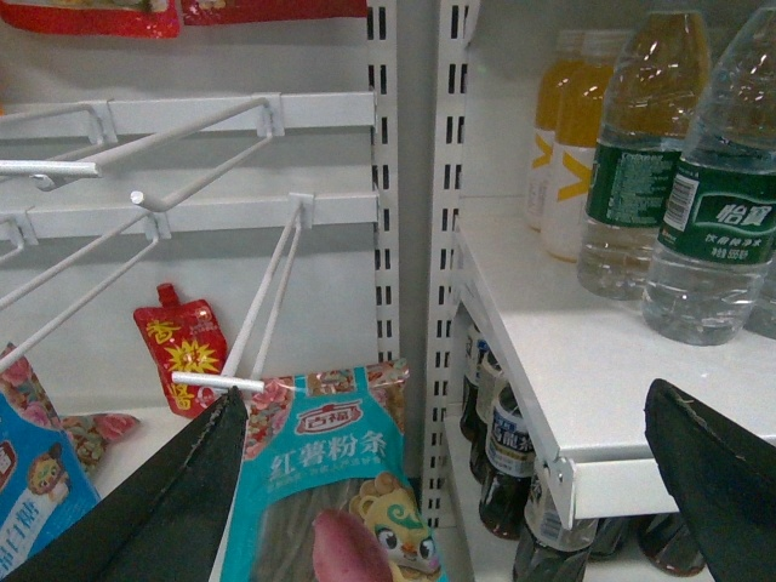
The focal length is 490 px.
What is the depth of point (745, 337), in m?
0.33
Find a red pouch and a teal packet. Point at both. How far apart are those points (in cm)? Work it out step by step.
Red pouch: at (182, 334), depth ≈ 56.7 cm
Teal packet: at (324, 441), depth ≈ 51.6 cm
Gap in the image plane ≈ 20.8 cm
Depth gap = 56.7 − 51.6 = 5.1 cm
Straight-line distance = √(gap in the image plane² + depth gap²) = √(20.8² + 5.1²) = 21.4 cm
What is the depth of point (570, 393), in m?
0.28
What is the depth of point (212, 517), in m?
0.08
